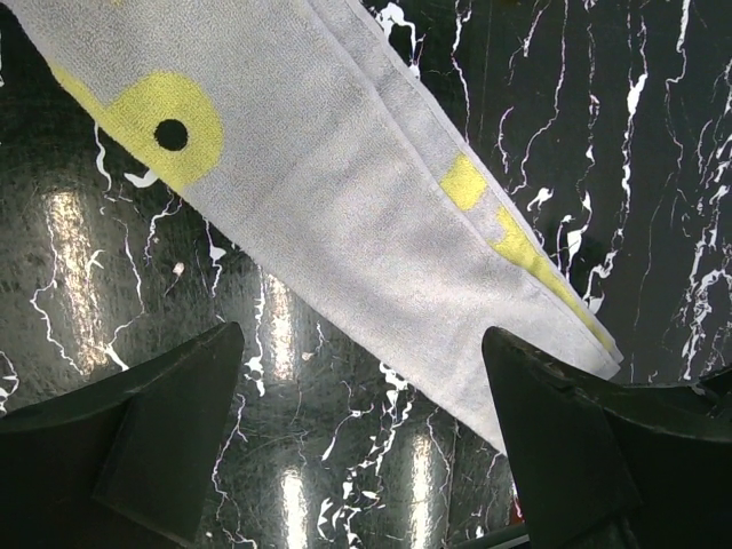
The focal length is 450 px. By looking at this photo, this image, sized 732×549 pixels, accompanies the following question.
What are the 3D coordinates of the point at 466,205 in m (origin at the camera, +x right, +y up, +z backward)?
(0.063, 0.047, -0.283)

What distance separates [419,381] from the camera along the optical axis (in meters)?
0.31

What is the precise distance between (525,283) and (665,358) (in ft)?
0.64

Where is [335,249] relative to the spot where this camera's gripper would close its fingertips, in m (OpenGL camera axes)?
(-0.017, 0.036, -0.111)

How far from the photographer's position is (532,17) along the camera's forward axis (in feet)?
0.88

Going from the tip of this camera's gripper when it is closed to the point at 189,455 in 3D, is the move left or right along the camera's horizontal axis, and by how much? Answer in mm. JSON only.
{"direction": "left", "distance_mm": 41}

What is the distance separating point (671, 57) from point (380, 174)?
0.24 meters

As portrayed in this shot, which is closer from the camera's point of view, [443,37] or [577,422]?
[577,422]

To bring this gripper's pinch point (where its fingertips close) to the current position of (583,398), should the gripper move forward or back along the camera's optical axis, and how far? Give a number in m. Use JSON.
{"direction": "back", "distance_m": 0.064}

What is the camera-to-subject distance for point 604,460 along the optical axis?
75 millimetres

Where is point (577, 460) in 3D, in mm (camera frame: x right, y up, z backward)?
(40, -35, -85)

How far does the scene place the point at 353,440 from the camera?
0.997 ft

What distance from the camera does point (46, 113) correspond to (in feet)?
0.64

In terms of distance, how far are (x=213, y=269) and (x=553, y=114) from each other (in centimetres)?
23.5

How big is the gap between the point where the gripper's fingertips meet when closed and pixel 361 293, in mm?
124

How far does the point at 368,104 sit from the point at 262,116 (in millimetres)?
59

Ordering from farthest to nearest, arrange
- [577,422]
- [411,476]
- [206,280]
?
[411,476] → [206,280] → [577,422]

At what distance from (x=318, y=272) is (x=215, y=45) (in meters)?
0.13

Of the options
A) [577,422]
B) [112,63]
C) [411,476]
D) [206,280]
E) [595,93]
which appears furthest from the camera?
[411,476]

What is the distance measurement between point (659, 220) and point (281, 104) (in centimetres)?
30.8

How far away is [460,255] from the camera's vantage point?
29.1 centimetres

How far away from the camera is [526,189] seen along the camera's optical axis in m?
0.30

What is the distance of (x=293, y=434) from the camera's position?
0.935ft

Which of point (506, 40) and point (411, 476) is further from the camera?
point (411, 476)

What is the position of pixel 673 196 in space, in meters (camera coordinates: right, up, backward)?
(0.244, 0.066, -0.352)

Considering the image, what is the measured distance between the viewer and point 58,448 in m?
0.06

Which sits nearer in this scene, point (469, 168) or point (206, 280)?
point (206, 280)
